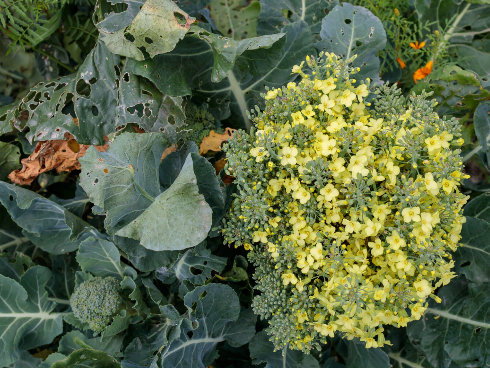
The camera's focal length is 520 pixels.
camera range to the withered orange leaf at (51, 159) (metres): 0.55
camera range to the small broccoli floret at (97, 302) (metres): 0.50
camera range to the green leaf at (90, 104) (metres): 0.52
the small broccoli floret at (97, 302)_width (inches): 2
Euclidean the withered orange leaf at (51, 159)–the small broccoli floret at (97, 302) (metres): 0.16
